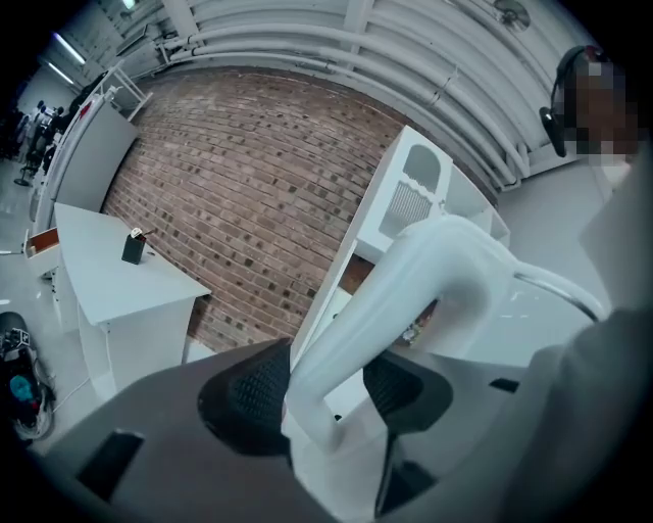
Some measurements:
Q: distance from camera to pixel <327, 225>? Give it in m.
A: 0.858 m
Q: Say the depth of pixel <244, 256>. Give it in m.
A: 0.806 m
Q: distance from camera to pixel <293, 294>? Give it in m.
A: 0.837 m
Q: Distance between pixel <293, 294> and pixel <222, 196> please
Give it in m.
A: 0.727 m
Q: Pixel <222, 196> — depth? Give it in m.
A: 0.789 m
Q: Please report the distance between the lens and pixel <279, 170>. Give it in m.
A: 0.828 m
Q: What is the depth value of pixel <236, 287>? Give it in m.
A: 0.799 m
